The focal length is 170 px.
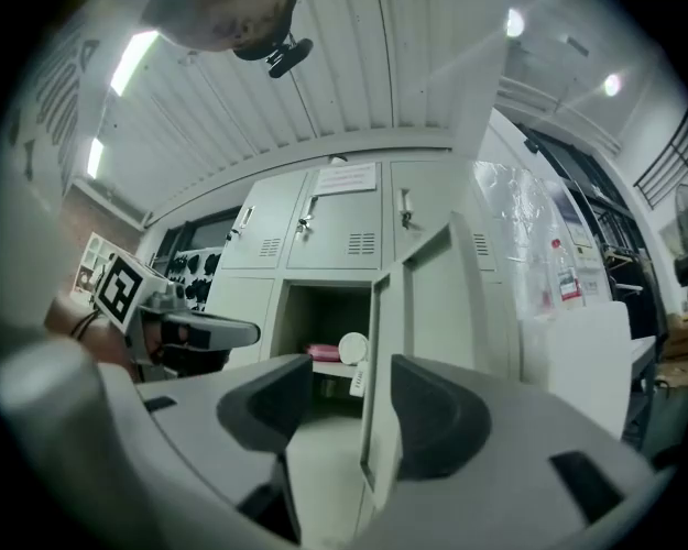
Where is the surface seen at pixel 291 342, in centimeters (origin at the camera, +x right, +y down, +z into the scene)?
(-15.8, 20.2, 46.5)

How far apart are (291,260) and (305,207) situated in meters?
0.19

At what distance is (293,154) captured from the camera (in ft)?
4.48

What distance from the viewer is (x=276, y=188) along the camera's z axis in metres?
0.61

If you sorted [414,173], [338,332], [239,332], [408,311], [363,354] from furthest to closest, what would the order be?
[338,332] > [414,173] > [363,354] > [408,311] > [239,332]

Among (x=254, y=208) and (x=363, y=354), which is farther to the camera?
(x=254, y=208)

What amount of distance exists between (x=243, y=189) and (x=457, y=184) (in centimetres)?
206.3

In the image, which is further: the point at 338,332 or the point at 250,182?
the point at 250,182

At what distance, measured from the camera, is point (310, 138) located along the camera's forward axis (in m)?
1.33

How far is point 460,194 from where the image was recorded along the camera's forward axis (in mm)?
402

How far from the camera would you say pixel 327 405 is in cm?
53.9

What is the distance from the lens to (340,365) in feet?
1.34

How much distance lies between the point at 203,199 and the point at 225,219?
0.42 meters

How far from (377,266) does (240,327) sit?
30.4 cm

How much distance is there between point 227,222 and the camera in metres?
2.02

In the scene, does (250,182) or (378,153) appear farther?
(250,182)

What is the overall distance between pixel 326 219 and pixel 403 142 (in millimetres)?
1249

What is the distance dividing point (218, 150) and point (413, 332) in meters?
2.45

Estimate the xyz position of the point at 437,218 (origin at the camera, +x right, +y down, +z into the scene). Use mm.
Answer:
(247, -151, 392)

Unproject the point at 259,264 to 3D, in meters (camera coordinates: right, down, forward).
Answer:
(-0.261, -0.032, 0.482)

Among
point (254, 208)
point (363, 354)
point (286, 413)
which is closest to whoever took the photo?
point (286, 413)

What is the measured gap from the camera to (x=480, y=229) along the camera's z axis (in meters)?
0.35

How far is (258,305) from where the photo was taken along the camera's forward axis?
43.0cm
